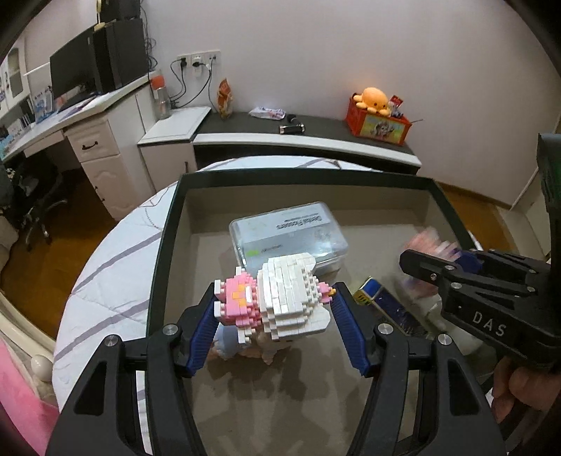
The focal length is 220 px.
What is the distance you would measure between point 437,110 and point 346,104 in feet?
2.207

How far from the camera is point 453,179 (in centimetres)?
139.5

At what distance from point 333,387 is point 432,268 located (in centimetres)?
11.0

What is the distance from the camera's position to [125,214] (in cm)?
103.1

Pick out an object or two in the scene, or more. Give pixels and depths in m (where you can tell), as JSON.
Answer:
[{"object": "dark-rimmed box", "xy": [168, 225], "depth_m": 0.147}, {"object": "clear plastic case", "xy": [291, 232]}, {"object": "blue card pack", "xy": [385, 305], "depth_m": 0.150}]

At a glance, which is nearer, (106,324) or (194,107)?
(106,324)

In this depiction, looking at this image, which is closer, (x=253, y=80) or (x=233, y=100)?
(x=253, y=80)

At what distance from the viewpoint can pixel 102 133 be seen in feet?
2.026

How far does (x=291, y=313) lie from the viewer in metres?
0.086

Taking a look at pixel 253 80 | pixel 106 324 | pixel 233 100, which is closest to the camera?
pixel 106 324

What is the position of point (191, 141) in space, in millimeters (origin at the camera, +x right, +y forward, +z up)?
(-382, 880, 413)

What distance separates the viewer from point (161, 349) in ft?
0.203

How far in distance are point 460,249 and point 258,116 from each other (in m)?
1.134

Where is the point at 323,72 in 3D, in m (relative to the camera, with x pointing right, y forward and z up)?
(0.260, 0.916, 0.856)

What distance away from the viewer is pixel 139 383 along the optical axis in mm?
112

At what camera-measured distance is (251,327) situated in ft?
0.306

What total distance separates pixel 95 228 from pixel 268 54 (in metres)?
1.427

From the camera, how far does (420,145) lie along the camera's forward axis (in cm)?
121.0
